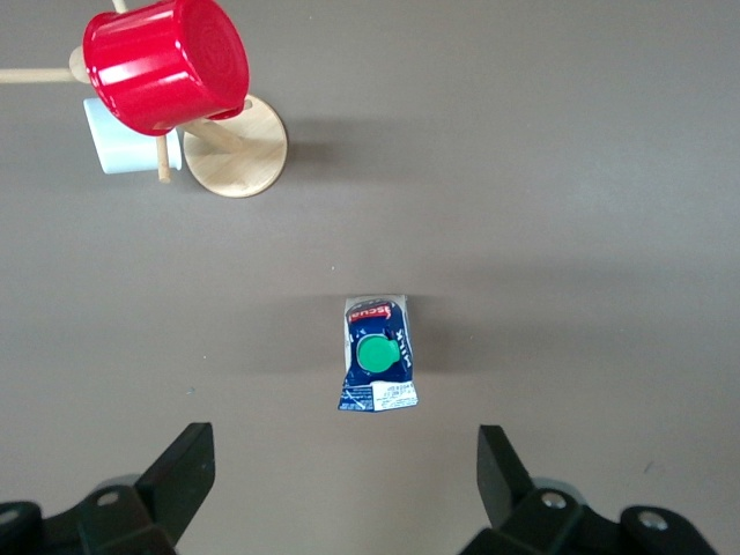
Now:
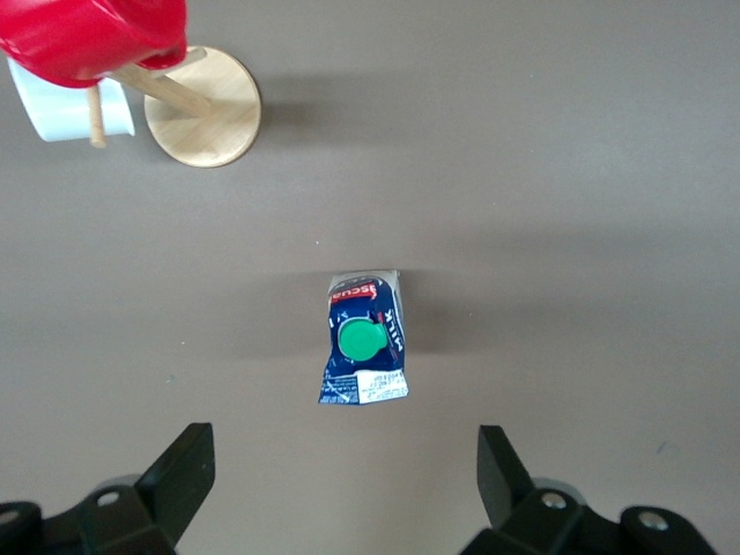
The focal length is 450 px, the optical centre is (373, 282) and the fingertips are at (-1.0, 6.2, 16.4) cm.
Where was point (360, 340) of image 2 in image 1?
[376, 354]
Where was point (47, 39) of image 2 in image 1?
[142, 98]
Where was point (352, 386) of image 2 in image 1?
[367, 395]
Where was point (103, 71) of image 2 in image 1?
[180, 123]
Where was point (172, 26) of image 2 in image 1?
[239, 90]
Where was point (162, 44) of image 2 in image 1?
[230, 104]
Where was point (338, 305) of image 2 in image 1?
[357, 323]
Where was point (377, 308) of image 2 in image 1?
[391, 326]
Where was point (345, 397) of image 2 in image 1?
[361, 404]
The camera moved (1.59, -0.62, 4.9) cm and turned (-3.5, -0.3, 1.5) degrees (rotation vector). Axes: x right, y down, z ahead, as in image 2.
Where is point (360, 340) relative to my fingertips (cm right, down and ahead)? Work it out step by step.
Match in image 1: (376, 354)
Lens distortion: small
Without the rotation = (376, 354) rotated by (3.5, 0.3, -1.5) degrees = (380, 326)
Shift in x = 380 - 360 = 20 px
Pixels from centre = 380 - 373 = 7 px
Depth = (focal length × move right - pixels from centre × move ahead) / shift = (450 × 1.59 - 7 × 4.9) / 20 = (715.5 - 34.3) / 20 = 681.2 / 20 = 34.1 cm
Right of the camera = (x - centre x) × depth / focal length = (360 - 373) × 34.1 / 450 = -1.0 cm
Down from the camera = (y - centre y) × depth / focal length = (340 - 282) × 34.1 / 450 = 4.4 cm
Offset = (right, down, depth) - fingertips = (-1.0, 4.4, 34.1) - (-1.0, 6.2, 16.4) = (0.0, -1.8, 17.7) cm
Is that point where the fingertips would close? no
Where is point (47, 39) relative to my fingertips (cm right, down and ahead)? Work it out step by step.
Match in image 1: (142, 98)
Lens distortion: small
Without the rotation = (142, 98) rotated by (3.5, 0.3, -1.5) degrees = (134, 72)
Shift in x = 134 - 47 = 87 px
Pixels from centre = 134 - 373 = -239 px
Depth = (focal length × move right - pixels from centre × move ahead) / shift = (450 × 1.59 - (-239) × 4.9) / 87 = (715.5 - (-1171.1)) / 87 = 1886.6 / 87 = 21.7 cm
Right of the camera ≈ -15.9 cm
Down from the camera ≈ -11.8 cm
Offset = (right, down, depth) - fingertips = (-15.9, -11.8, 21.7) - (-1.0, 6.2, 16.4) = (-14.9, -18.0, 5.3) cm
Is that point where the fingertips would close? no
